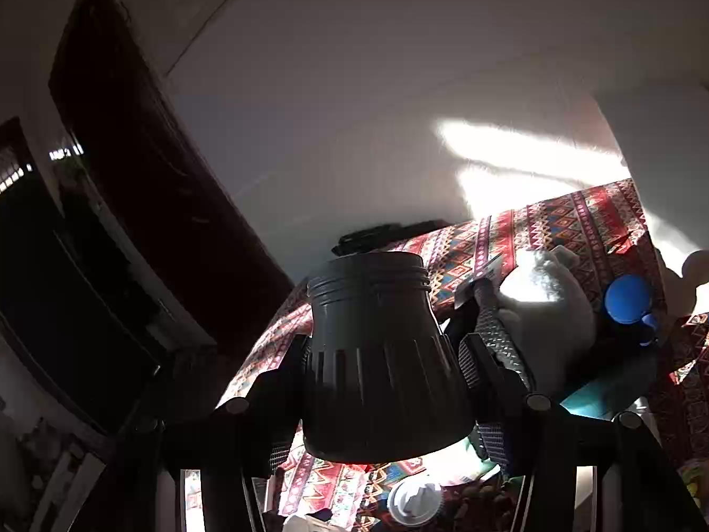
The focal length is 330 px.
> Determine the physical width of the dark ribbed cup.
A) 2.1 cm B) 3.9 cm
B
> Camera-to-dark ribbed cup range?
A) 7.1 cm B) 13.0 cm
A
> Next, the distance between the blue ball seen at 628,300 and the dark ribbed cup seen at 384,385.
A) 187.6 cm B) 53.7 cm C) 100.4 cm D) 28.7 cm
D
